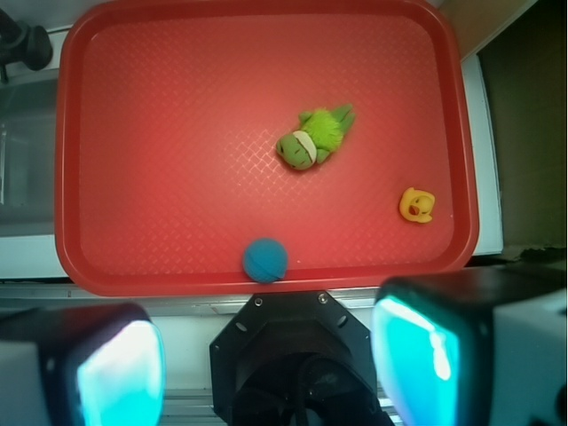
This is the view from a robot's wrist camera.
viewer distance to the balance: no balance in this image
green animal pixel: (x=315, y=138)
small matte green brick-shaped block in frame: no
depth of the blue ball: 25.5cm
